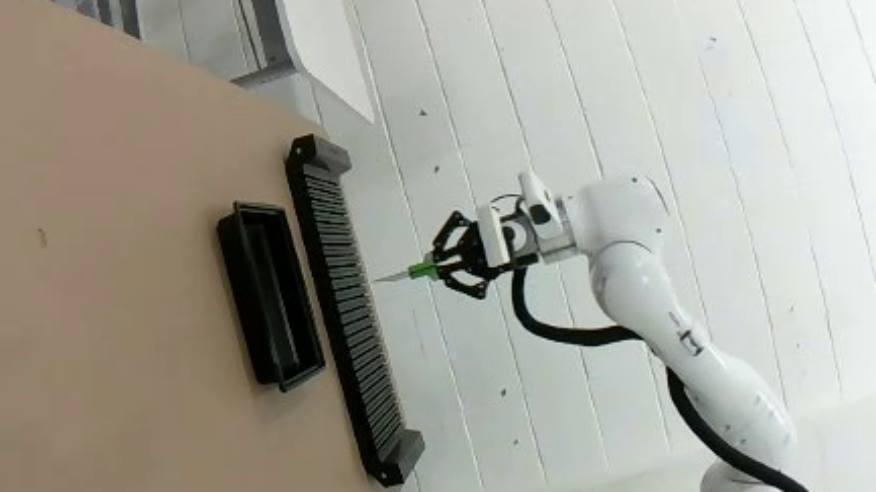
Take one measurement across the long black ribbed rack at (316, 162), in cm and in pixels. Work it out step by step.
True span ≈ 47.3 cm
Opposite edges: (310, 137), (399, 482)
Span in pixels = √((399 - 310)² + (482 - 137)²) = 356 px
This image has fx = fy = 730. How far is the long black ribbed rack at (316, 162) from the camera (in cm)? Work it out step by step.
Distance = focal length × true span / span in pixels = 730 × 47.3 / 356 = 97.0 cm
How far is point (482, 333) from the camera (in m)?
2.108
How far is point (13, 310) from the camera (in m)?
0.381
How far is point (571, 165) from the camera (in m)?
2.067
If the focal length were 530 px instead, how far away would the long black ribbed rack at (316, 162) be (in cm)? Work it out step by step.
Distance = focal length × true span / span in pixels = 530 × 47.3 / 356 = 70.4 cm
